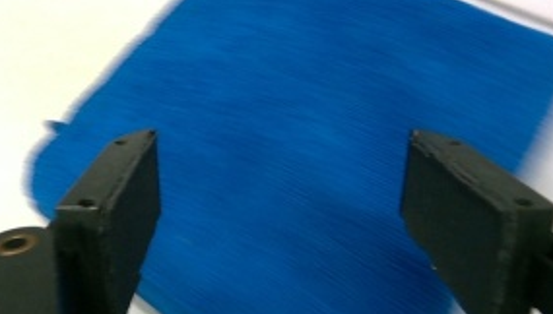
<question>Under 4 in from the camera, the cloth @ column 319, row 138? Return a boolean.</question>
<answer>False</answer>
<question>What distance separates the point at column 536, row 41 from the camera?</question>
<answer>~6.9 in</answer>
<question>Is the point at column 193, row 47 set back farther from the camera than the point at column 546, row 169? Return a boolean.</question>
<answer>True</answer>
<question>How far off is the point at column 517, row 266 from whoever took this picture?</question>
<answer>~2.8 in</answer>
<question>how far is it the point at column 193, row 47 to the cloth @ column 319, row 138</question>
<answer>~2.8 in</answer>
